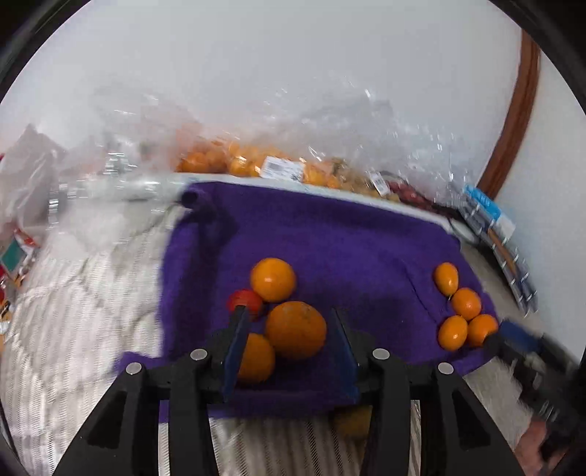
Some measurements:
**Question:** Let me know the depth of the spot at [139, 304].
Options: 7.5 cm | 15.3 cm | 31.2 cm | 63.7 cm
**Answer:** 15.3 cm

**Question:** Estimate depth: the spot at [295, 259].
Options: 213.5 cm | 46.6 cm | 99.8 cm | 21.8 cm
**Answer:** 21.8 cm

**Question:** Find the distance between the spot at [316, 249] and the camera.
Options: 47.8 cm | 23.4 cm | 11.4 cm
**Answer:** 23.4 cm

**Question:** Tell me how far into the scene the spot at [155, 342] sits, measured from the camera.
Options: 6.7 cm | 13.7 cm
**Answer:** 13.7 cm

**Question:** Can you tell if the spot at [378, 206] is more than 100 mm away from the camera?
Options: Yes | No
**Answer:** Yes

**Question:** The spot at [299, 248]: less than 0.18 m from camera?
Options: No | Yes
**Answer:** No

